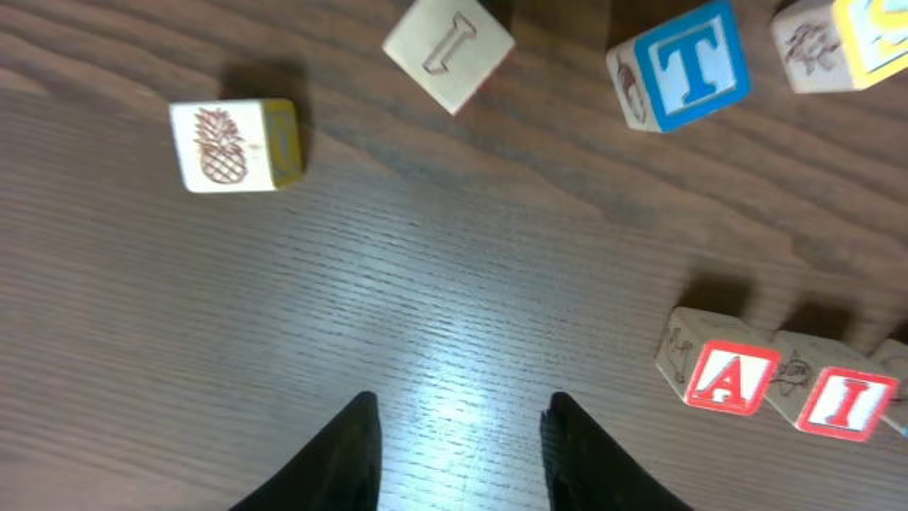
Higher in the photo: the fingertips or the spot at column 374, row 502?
the fingertips
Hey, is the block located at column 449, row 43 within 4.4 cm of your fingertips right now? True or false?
false
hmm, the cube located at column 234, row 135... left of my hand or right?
left
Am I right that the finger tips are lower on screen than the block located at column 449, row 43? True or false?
true
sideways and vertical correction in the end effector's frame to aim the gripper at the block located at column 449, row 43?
0.2 cm left, then 6.9 cm up
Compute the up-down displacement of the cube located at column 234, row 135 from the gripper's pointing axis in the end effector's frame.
4.2 cm up
